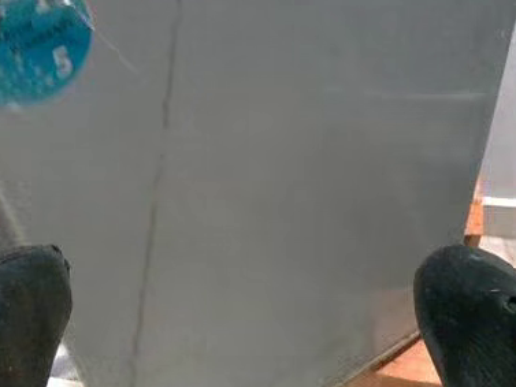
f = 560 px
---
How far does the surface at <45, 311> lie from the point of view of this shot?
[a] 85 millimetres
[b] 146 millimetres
a
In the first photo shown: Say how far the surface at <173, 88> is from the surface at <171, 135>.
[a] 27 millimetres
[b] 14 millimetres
a
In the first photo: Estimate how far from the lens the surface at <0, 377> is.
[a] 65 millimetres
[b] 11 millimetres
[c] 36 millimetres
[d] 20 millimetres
a
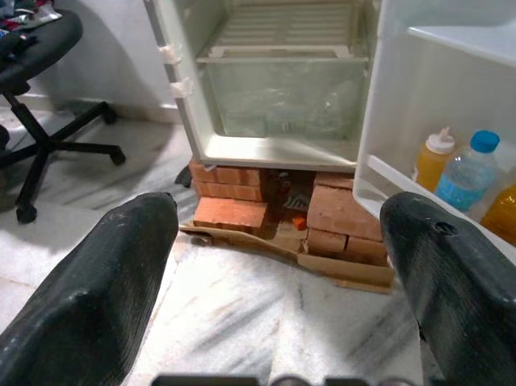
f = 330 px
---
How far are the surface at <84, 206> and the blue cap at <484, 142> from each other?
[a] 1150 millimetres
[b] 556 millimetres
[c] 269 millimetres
a
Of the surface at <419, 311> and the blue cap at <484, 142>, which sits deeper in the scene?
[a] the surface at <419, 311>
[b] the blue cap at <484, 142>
b
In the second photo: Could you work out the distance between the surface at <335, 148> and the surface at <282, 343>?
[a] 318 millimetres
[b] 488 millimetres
b
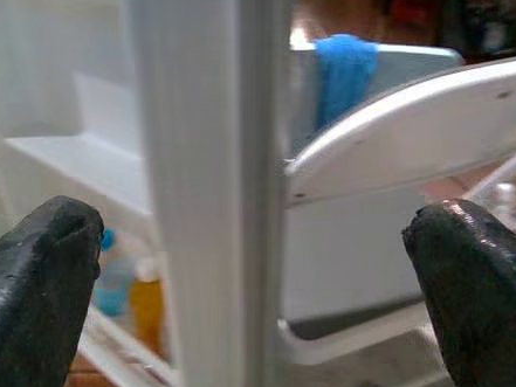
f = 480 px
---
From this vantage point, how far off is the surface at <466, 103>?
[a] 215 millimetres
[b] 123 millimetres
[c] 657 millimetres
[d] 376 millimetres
d
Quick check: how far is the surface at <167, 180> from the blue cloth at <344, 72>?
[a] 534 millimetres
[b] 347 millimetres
a
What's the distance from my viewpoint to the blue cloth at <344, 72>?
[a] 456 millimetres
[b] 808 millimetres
b
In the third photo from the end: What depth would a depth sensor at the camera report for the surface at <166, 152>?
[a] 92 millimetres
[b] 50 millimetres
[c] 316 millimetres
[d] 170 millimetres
c
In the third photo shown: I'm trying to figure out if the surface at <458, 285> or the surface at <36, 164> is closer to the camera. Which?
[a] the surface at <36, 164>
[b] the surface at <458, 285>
b
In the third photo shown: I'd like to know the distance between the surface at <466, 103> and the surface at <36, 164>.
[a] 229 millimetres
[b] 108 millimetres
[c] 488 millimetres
c
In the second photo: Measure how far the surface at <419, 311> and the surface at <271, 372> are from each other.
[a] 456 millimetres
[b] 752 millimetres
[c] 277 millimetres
b
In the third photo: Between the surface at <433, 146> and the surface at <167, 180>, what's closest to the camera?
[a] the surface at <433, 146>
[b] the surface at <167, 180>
b
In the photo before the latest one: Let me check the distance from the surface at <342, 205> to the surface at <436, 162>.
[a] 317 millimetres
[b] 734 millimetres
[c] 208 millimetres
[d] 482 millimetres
a
